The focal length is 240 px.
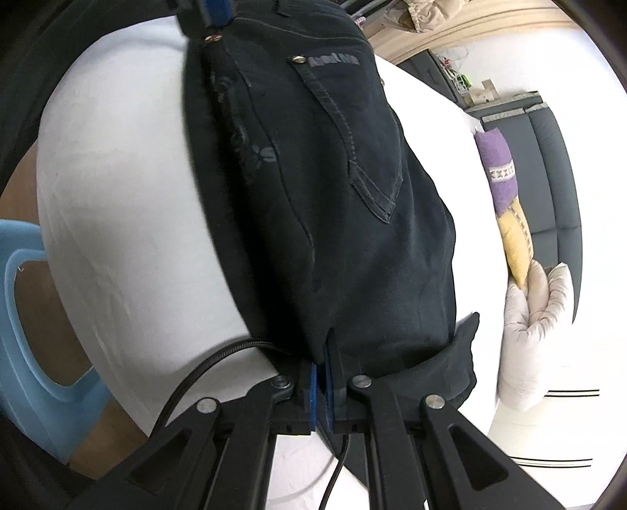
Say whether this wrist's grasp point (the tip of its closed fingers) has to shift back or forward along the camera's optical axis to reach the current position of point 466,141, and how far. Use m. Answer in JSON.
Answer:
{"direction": "forward", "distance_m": 0.479}

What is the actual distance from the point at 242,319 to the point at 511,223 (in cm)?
131.4

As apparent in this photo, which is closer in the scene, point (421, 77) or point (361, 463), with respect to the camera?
point (361, 463)

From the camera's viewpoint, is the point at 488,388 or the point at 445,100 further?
the point at 488,388

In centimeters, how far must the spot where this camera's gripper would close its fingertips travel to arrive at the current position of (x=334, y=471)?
12.4

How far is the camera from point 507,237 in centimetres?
90.6

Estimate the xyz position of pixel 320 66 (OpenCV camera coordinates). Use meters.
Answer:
(0.005, -0.149, 0.129)

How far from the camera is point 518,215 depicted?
925 millimetres

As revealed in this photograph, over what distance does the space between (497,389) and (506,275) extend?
2.002ft

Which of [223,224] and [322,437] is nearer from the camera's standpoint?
[223,224]

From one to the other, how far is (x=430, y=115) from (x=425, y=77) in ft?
4.353

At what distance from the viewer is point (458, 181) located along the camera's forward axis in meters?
0.445

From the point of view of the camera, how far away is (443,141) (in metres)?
0.410

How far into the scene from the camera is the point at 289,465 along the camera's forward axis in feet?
0.418

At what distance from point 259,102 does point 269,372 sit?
145 millimetres

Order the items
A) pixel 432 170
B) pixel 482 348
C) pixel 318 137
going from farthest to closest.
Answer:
1. pixel 482 348
2. pixel 432 170
3. pixel 318 137

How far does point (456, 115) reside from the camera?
1.963ft

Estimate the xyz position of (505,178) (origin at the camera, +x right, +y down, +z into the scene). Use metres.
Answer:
(0.901, -0.443, 0.808)

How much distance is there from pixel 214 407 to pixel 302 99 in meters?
0.163

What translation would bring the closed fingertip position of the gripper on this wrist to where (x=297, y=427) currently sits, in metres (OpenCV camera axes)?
(-0.006, 0.011, -0.065)

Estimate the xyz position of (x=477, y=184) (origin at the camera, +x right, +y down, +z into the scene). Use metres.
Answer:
(0.532, -0.286, 0.618)

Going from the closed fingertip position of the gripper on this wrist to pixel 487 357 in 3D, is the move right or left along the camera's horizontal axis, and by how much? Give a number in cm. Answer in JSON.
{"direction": "right", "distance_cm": 53.9}

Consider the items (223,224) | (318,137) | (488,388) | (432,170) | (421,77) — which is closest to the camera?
(223,224)

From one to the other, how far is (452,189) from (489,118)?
152.5 cm

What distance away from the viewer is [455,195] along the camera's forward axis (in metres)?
0.411

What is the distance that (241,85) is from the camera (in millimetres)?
103

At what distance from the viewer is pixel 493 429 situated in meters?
1.345
